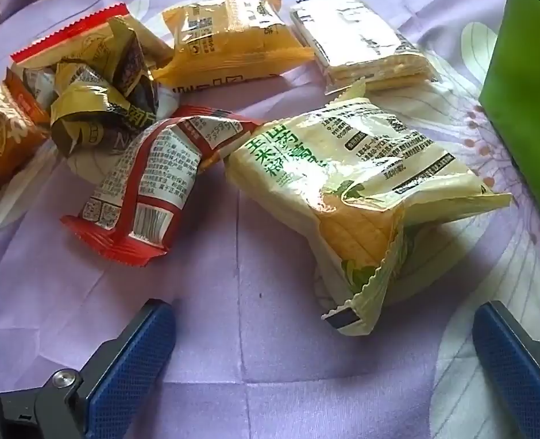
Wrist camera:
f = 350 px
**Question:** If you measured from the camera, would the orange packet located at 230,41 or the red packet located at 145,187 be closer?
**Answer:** When the orange packet located at 230,41 and the red packet located at 145,187 are compared by distance to the camera, the closer is the red packet.

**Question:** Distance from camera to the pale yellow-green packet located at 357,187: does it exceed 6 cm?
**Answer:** Yes.

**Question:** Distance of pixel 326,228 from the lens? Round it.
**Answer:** Pixel 326,228 appears at a camera distance of 10 cm.

